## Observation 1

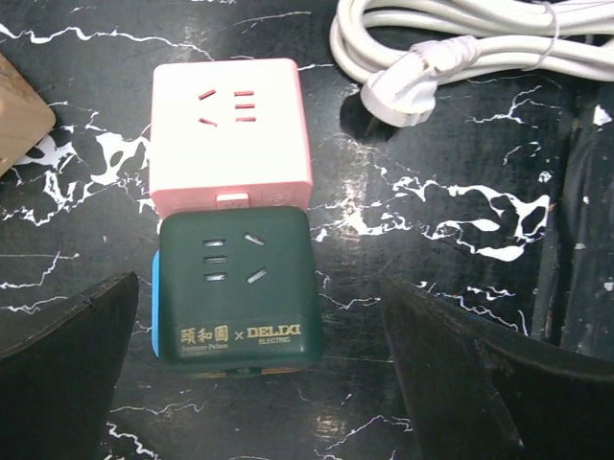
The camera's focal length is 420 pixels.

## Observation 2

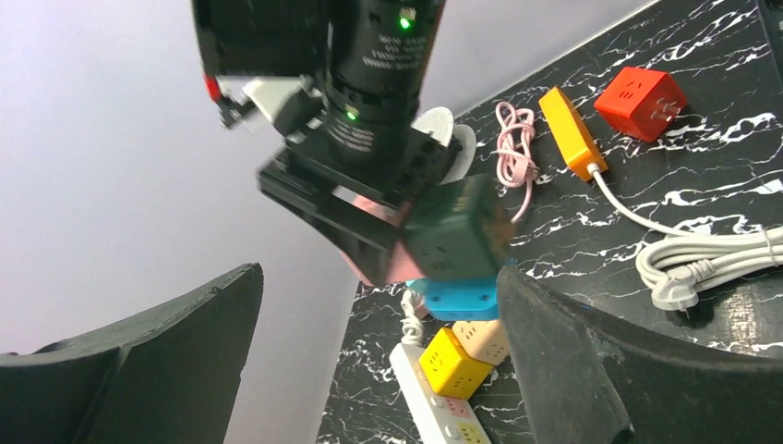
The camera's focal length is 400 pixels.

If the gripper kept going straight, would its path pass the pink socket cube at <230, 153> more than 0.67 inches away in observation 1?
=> yes
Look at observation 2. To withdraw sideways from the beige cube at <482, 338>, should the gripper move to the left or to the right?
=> left
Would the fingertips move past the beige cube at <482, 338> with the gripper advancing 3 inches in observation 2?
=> no
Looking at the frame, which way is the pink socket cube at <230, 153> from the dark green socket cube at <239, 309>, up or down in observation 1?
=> up
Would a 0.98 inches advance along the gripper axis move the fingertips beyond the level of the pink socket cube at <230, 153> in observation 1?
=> no
